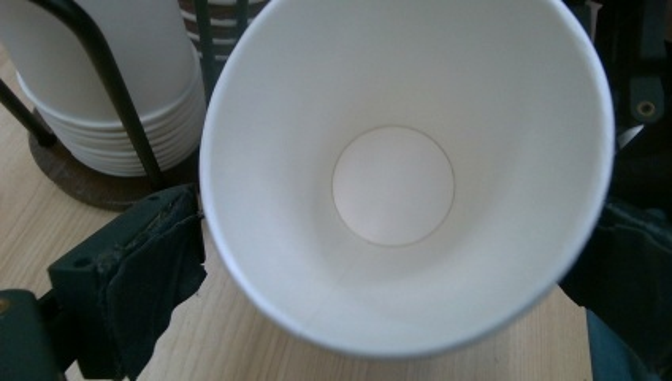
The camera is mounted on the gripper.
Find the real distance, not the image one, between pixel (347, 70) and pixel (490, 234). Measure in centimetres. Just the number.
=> 6.7
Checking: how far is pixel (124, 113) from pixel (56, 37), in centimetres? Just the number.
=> 3.0
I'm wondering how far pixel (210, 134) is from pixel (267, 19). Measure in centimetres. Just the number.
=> 3.3
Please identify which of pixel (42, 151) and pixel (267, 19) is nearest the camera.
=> pixel (267, 19)
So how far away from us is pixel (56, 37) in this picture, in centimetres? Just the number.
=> 11.5
